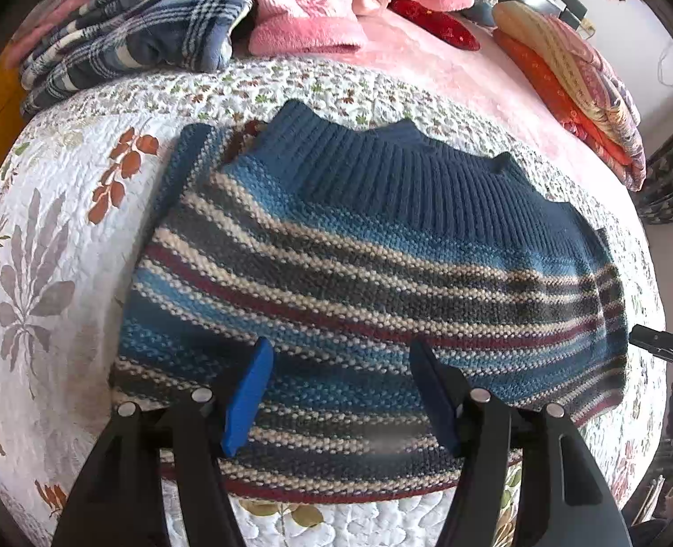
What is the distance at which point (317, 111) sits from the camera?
0.23 metres

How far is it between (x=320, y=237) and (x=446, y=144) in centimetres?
18.3

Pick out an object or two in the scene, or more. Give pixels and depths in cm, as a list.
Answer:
- striped sweater (366, 286): 15.4 cm

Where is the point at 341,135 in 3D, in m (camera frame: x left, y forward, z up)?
(-0.004, 0.191, 0.106)

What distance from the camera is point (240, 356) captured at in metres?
0.13

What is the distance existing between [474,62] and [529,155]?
317 millimetres

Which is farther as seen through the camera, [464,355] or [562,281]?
[562,281]

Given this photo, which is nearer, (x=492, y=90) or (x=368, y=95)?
(x=368, y=95)

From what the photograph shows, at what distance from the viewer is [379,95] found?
0.825ft

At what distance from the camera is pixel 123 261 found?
14.9 cm

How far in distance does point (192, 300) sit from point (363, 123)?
21.3 centimetres

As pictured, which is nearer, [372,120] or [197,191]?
[197,191]

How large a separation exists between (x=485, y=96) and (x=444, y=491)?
0.54m

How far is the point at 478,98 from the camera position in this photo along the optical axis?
0.34m

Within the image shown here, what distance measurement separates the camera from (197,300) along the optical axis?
0.425 ft

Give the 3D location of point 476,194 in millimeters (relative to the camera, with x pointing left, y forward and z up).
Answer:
(-111, 191, 63)

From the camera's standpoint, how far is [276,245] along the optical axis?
0.516ft

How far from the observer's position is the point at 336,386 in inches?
5.24
